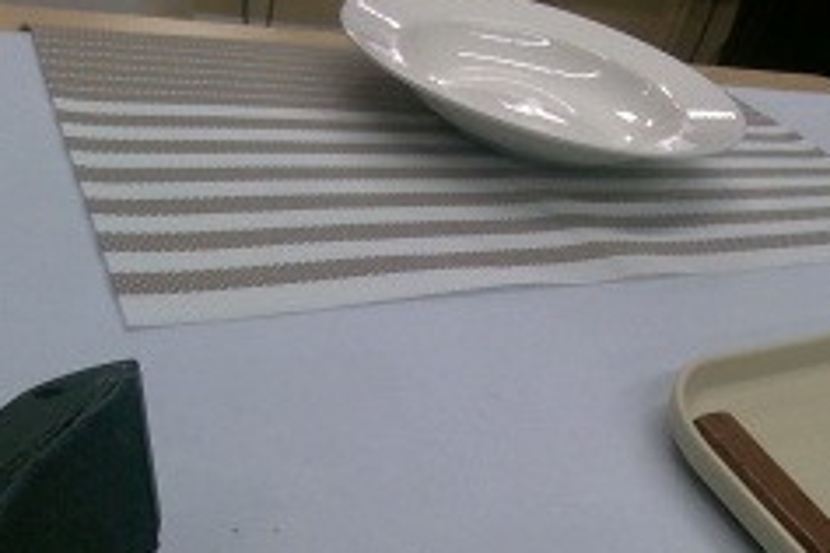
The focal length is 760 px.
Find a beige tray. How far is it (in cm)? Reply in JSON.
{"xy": [828, 393], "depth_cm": 27.1}
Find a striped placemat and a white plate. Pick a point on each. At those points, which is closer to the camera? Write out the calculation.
Striped placemat: at (292, 194), depth ≈ 29.4 cm
White plate: at (548, 85), depth ≈ 43.7 cm
Depths: 29.4 < 43.7
Closer to the camera: striped placemat
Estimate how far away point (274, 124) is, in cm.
33.7
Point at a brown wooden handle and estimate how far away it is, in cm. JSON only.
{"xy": [765, 477], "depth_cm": 20.7}
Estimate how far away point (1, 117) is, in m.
0.286
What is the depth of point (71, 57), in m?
0.342
